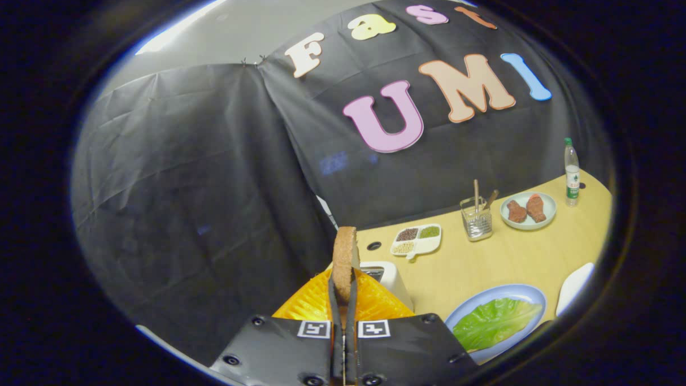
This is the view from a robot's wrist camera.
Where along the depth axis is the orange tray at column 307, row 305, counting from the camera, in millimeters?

The camera is 83 mm from the orange tray at column 307, row 305.

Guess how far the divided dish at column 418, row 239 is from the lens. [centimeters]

Estimated at 55.3 cm.

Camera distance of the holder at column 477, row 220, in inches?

The camera is 16.2 in from the holder at column 477, row 220.

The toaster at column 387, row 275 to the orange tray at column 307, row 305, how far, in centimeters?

About 19.0 cm apart.

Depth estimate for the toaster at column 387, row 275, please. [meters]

The camera is 0.239 m from the toaster at column 387, row 275.

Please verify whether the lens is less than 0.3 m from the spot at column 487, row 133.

No.

